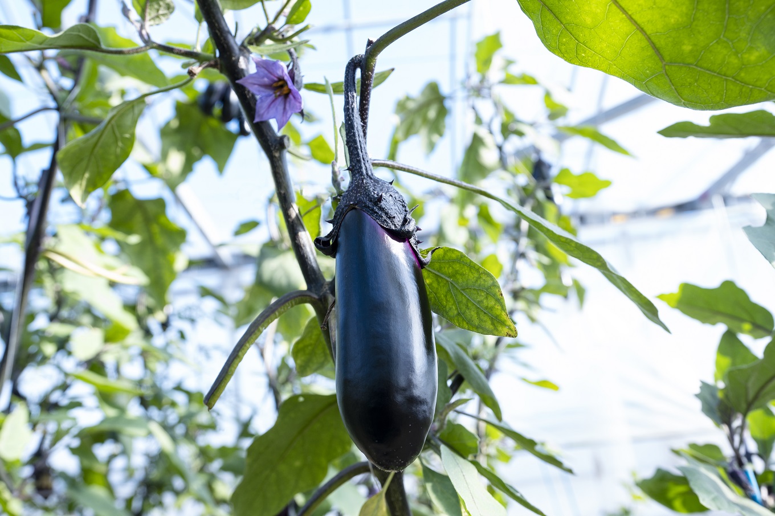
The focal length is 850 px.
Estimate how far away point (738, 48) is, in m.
0.387
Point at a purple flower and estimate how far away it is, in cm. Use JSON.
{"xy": [273, 91], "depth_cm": 52.7}
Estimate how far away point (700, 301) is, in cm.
75.2
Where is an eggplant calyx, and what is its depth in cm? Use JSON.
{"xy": [367, 183], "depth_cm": 43.0}
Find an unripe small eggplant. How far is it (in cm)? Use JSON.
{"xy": [380, 310], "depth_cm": 39.0}
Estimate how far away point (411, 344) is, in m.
0.391
